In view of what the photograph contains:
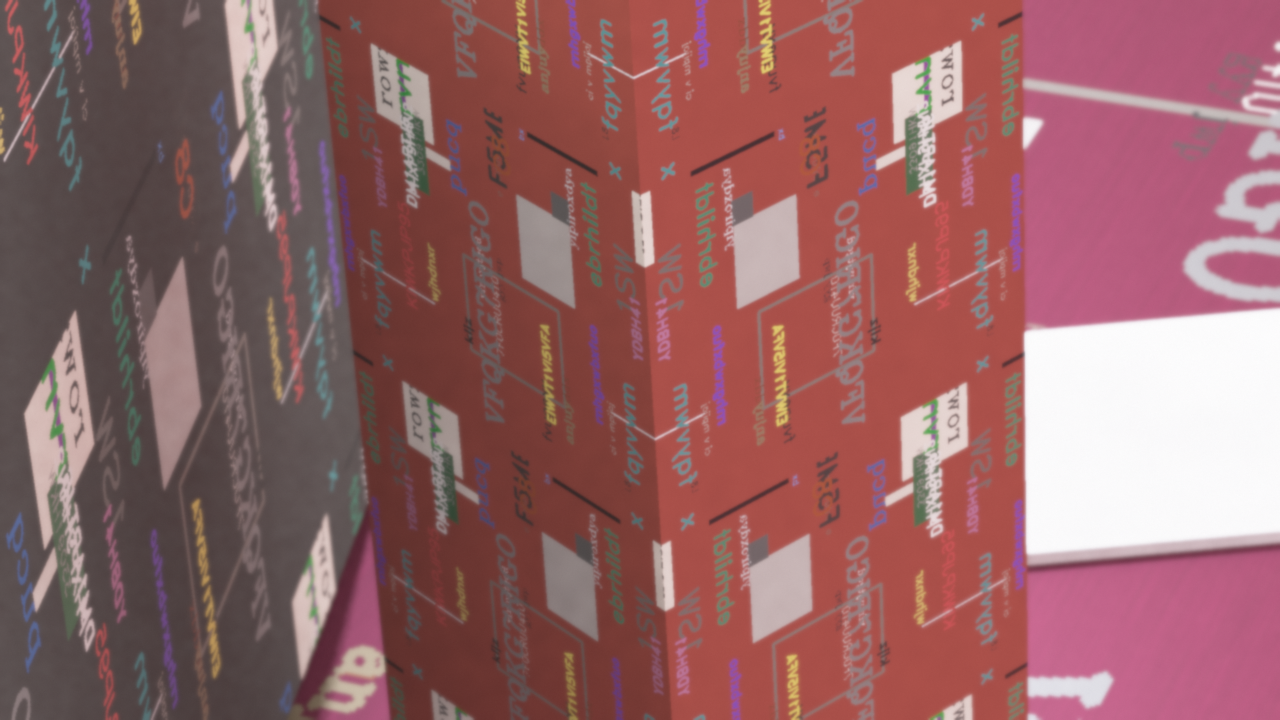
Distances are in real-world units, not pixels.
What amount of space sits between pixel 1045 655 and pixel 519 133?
0.674 ft

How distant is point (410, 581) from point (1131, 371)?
20.7 cm

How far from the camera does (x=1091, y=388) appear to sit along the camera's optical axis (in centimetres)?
85.8

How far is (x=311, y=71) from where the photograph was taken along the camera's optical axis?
0.785 meters

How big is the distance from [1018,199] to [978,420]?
3.4 centimetres

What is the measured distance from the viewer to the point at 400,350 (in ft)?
2.211

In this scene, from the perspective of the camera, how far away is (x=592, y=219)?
0.620m

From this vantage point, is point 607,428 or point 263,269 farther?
point 263,269

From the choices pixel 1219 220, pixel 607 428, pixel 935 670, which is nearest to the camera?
pixel 607 428

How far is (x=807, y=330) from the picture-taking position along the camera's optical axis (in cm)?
64.2

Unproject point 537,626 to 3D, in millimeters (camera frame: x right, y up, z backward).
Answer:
(-15, -38, -674)

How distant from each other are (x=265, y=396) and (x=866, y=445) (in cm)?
14.0

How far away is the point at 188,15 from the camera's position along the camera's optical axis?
2.318 ft

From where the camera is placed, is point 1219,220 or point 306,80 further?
point 1219,220

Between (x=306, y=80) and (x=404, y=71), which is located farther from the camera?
(x=306, y=80)

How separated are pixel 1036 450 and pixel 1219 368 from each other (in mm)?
43

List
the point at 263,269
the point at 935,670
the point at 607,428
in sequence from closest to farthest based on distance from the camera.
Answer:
the point at 607,428 → the point at 935,670 → the point at 263,269

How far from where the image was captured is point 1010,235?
66.2 centimetres

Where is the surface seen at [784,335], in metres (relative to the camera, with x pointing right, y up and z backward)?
(0.020, 0.003, -0.639)

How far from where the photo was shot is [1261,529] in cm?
81.8

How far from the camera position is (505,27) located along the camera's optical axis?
24.34 inches

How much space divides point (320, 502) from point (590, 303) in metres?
0.187

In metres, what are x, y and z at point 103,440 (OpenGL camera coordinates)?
(-0.077, -0.012, -0.672)
